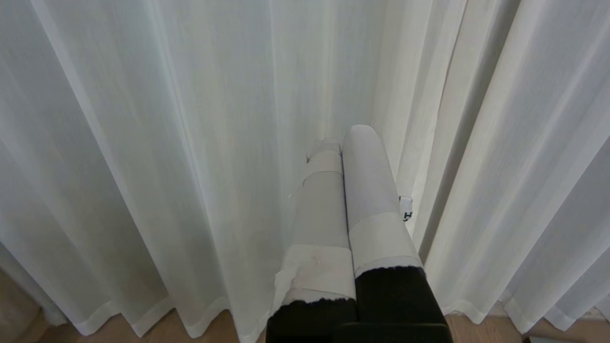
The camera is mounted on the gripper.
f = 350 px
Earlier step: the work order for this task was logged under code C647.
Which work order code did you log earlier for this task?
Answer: Work order code C647.
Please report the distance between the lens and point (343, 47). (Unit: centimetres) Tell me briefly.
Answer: Around 54.4 cm.
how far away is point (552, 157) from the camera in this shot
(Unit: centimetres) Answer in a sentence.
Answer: It's roughly 71.2 cm from the lens.
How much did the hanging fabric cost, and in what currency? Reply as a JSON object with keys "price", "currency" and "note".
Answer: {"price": null, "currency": null, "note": "I can't tell the cost of the fabric from a photo."}
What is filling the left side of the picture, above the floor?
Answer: It's a white curtain hanging in long folds.
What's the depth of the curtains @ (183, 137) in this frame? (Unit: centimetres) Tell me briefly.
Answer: 60.3 cm, roughly.
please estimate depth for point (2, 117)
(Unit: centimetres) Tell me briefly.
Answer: Approximately 63.2 cm.
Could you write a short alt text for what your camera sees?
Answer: A gripper with white-wrapped fingers points toward pale, pleated fabric hanging down to a brown floor.
